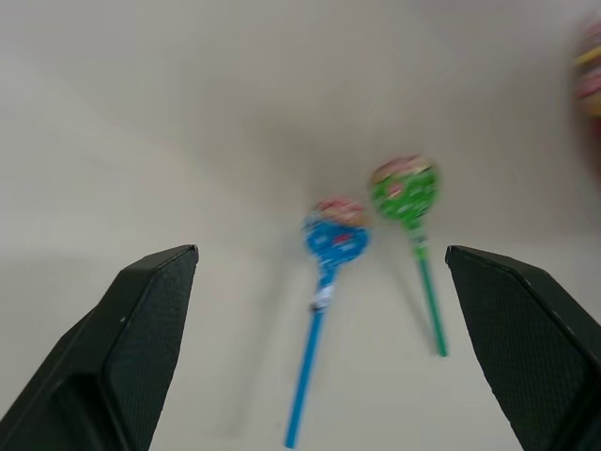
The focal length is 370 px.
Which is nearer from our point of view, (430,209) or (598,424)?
(598,424)

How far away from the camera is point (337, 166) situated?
0.156 meters

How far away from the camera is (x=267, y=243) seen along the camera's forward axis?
14.6cm

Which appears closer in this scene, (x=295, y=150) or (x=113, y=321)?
(x=113, y=321)

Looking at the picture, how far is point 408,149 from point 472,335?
96 millimetres

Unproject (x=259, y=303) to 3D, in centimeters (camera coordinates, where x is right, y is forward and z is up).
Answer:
(-1.5, 14.1, -2.9)

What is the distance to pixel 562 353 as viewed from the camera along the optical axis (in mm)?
62

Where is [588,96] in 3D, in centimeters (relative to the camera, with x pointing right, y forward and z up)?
(14.2, 18.0, 6.4)

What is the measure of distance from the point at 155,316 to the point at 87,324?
0.012 m

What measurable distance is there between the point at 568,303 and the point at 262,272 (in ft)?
0.328

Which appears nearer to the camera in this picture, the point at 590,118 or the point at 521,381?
the point at 521,381

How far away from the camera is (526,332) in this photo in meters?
0.070

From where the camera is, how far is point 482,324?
0.085 meters

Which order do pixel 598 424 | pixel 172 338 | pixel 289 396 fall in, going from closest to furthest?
pixel 598 424
pixel 172 338
pixel 289 396

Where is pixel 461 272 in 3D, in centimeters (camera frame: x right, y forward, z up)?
(4.2, 9.6, -1.2)

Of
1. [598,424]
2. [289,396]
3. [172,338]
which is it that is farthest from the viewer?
[289,396]

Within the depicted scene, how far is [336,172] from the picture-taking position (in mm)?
156

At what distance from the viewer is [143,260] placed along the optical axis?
81 mm

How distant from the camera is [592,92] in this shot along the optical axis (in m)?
0.178

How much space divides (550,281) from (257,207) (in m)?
0.101

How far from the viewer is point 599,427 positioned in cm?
5.9

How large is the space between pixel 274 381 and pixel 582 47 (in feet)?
0.706

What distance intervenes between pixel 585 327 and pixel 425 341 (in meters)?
0.091
